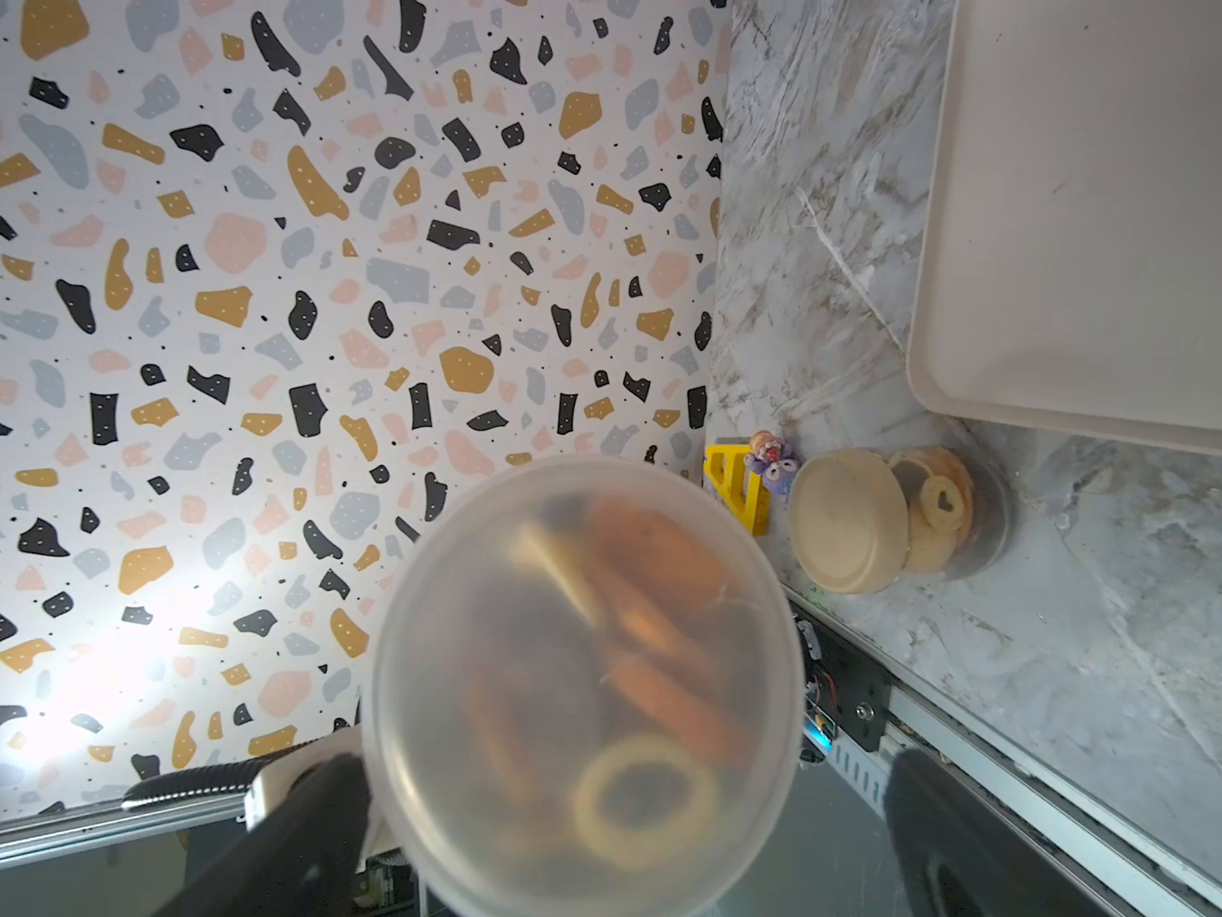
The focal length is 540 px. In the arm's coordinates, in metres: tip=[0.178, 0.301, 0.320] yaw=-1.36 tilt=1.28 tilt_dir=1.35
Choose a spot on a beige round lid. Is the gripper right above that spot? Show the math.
Beige round lid: at (844, 500)
Where the gripper would land: (632, 780)
Offset right in the picture ≈ -0.169 m (measured parallel to the ground, though from here the point appears right of the landing spot)
Offset up in the picture ≈ 0.028 m
Picture right, in the arm's axes = (cos(yaw), sin(yaw)) = (cos(-1.36), sin(-1.36)) = (0.209, -0.978)
Picture up, in the arm's axes = (-sin(yaw), cos(yaw)) = (0.978, 0.209)
Move = offset right × picture right + offset up × picture up = -0.169 × (0.209, -0.978) + 0.028 × (0.978, 0.209) = (-0.008, 0.171) m
New position = tip + move = (0.178, 0.301) + (-0.008, 0.171) = (0.170, 0.472) m
Length of the move = √((-0.008)² + 0.171²) = 0.171 m
Lined up (within 0.02 m)? 0.171 ≥ 0.02, so no
